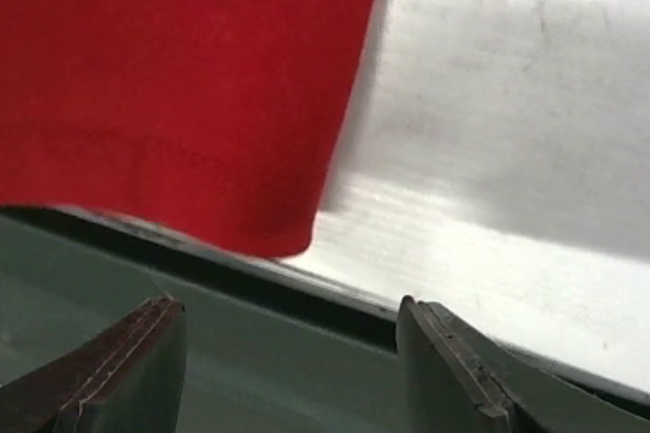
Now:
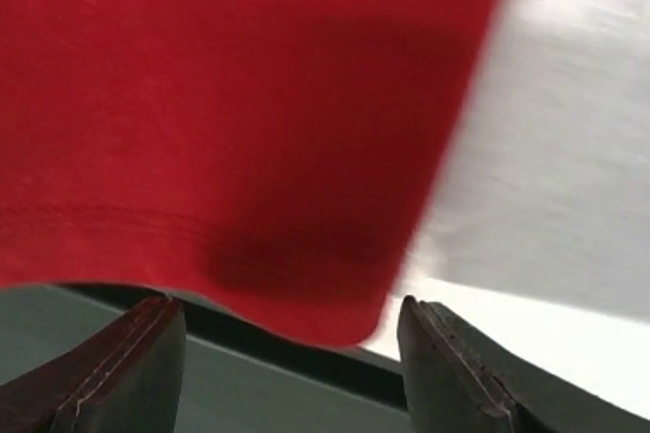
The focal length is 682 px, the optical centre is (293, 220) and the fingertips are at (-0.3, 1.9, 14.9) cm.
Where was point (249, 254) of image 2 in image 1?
[200, 172]
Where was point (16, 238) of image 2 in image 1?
out of view
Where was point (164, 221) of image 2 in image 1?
[124, 141]
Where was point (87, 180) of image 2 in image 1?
[53, 99]
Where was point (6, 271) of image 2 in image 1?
out of view
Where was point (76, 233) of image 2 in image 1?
[43, 151]
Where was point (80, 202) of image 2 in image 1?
[46, 120]
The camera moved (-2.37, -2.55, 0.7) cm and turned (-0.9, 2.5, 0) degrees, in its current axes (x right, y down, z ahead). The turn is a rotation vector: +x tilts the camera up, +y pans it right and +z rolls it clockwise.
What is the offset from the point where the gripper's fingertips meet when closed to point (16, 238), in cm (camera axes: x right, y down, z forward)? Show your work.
Same point in image 1: out of view, so can't triangulate
Depth by eye ≈ 15.1 cm
Right of the camera = (x - centre x) × depth / focal length = (16 - 293) × 15.1 / 682 = -6.1 cm
Down from the camera = (y - centre y) × depth / focal length = (238 - 220) × 15.1 / 682 = 0.4 cm
Offset = (right, down, depth) - fingertips = (-6.1, 0.4, 15.1) - (-0.3, 1.9, 14.9) = (-5.8, -1.5, 0.2) cm
Between the fingers? no
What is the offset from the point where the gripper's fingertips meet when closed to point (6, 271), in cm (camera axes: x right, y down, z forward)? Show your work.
Same point in image 1: out of view, so can't triangulate
Depth by eye ≈ 15.6 cm
Right of the camera = (x - centre x) × depth / focal length = (6 - 293) × 15.6 / 682 = -6.6 cm
Down from the camera = (y - centre y) × depth / focal length = (271 - 220) × 15.6 / 682 = 1.2 cm
Offset = (right, down, depth) - fingertips = (-6.6, 1.2, 15.6) - (-0.3, 1.9, 14.9) = (-6.3, -0.7, 0.7) cm
Between the fingers? no
